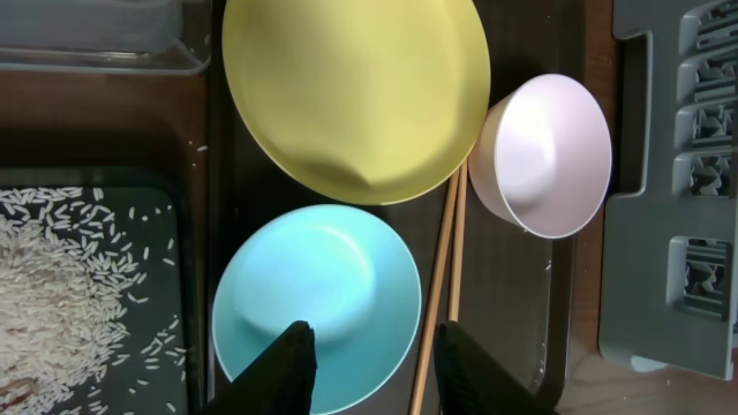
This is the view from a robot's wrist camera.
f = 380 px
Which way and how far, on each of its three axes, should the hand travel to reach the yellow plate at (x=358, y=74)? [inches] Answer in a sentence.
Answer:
Relative to the jaws and in their own frame, the yellow plate at (x=358, y=74) is 0.4 inches left, 1.6 inches up and 7.9 inches forward.
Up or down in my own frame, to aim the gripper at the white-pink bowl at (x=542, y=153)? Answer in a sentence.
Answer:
To aim directly at the white-pink bowl at (x=542, y=153), the end effector must shift, in its own frame, down.
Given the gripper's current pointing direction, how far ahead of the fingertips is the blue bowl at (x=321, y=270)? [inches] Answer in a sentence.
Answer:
The axial distance from the jaws to the blue bowl at (x=321, y=270) is 5.3 inches.
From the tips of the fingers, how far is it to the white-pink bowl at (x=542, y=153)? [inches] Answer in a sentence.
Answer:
Right now, the white-pink bowl at (x=542, y=153) is 11.0 inches from the gripper tips.
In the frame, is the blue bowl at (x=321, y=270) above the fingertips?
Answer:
Yes.
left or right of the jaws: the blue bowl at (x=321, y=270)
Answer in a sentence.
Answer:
Relative to the gripper, the blue bowl at (x=321, y=270) is on the left.
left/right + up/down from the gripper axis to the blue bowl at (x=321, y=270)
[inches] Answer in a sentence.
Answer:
Aligning the claw with the blue bowl at (x=321, y=270) in gripper coordinates takes 1.3 inches left and 2.9 inches down.
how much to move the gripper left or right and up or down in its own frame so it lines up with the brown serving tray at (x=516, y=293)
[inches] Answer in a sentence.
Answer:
In the gripper's frame, pointing the fingers straight at the brown serving tray at (x=516, y=293) calls for a shift of 4.9 inches right and 5.4 inches down.
